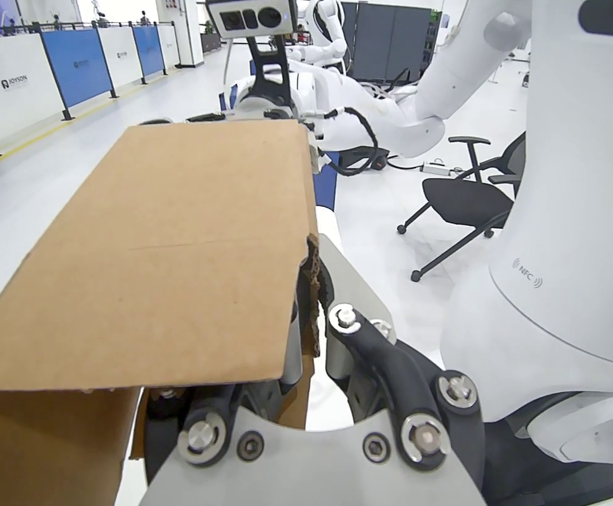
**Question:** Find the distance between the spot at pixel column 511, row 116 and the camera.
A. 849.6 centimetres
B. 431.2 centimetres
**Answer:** B.

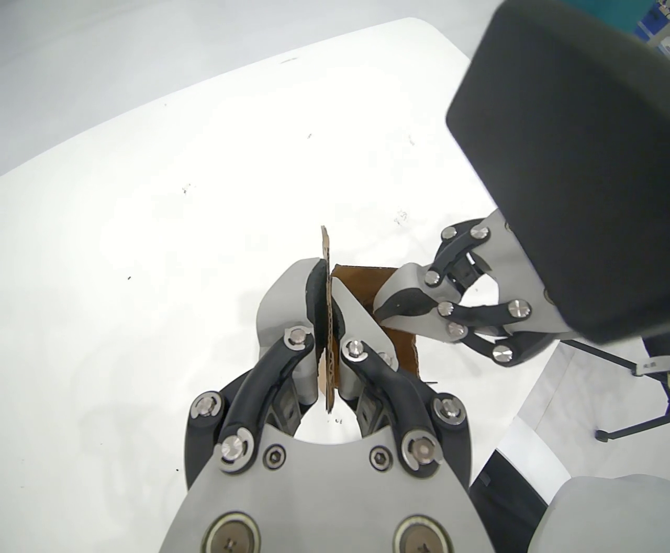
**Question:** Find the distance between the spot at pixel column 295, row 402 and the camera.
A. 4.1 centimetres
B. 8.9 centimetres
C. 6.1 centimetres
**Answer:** B.

